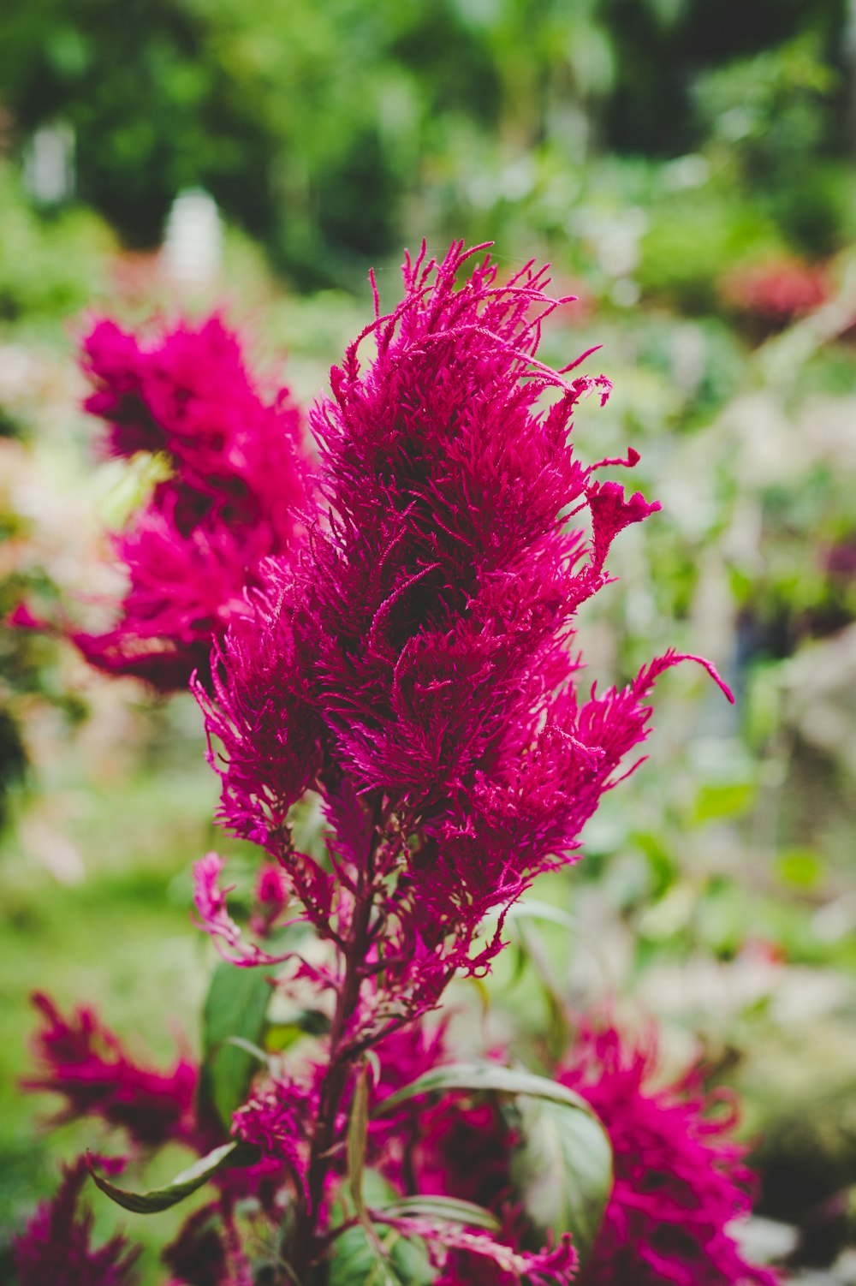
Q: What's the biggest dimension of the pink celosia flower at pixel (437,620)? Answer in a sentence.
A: The overall length of the pink celosia flower at pixel (437,620) works out to 16.0 cm.
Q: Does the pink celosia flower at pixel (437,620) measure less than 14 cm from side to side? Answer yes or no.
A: Yes
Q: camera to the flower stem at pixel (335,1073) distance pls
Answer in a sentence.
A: The flower stem at pixel (335,1073) appears at a camera distance of 31.4 cm.
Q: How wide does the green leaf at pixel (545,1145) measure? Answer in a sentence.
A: A gripper closing on the green leaf at pixel (545,1145) needs an opening of about 2.7 cm.
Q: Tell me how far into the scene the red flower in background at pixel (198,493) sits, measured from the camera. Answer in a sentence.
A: The depth of the red flower in background at pixel (198,493) is 36.7 cm.
